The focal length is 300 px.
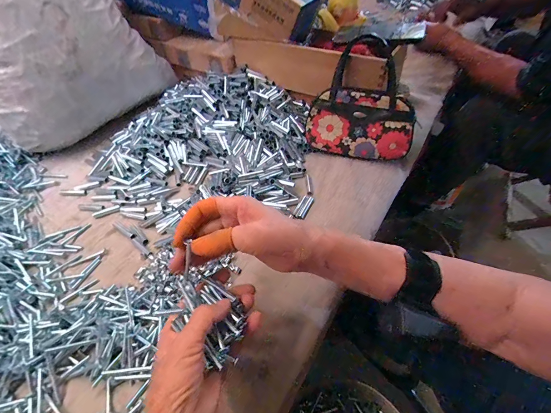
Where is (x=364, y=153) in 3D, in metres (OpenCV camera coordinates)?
(0.160, -0.096, 0.534)

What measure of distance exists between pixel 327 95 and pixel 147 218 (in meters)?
0.375

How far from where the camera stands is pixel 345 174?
1.715 feet

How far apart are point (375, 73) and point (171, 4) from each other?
19.69 inches

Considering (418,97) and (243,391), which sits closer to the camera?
(243,391)

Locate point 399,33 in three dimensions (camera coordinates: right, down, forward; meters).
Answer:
(0.405, -0.568, 0.968)

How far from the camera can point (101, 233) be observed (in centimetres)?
48.8

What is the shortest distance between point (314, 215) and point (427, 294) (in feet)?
0.694

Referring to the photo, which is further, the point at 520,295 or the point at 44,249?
the point at 44,249

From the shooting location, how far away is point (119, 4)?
72.5 cm

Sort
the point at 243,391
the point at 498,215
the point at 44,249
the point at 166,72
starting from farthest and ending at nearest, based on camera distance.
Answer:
1. the point at 498,215
2. the point at 166,72
3. the point at 44,249
4. the point at 243,391

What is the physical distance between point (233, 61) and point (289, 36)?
0.167 metres

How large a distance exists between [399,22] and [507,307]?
983mm

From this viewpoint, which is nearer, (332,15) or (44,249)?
(44,249)

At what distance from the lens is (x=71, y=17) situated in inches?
20.48

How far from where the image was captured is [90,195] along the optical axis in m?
0.542

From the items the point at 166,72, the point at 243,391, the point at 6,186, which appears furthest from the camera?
the point at 166,72

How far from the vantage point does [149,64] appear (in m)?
0.675

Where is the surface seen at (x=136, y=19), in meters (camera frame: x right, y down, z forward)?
(-0.350, -0.472, 0.745)

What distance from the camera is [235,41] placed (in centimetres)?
62.8

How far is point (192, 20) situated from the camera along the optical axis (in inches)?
27.11

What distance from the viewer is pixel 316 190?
1.674ft

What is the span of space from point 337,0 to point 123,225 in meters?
0.615
